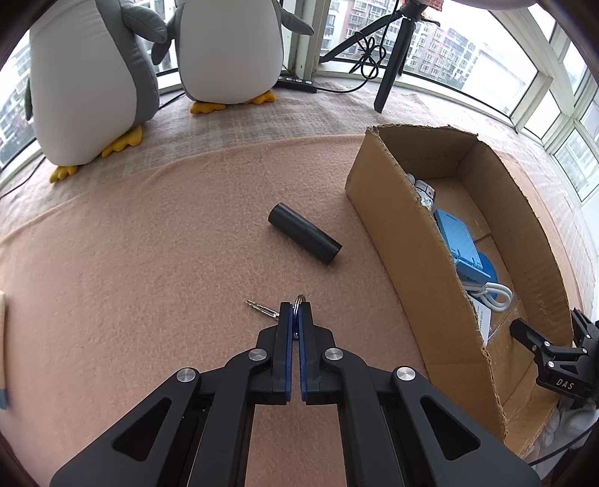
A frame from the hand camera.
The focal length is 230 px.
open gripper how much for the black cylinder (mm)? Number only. 16
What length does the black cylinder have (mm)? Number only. 50
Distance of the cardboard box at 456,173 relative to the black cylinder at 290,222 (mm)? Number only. 212
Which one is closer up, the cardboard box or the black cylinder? black cylinder
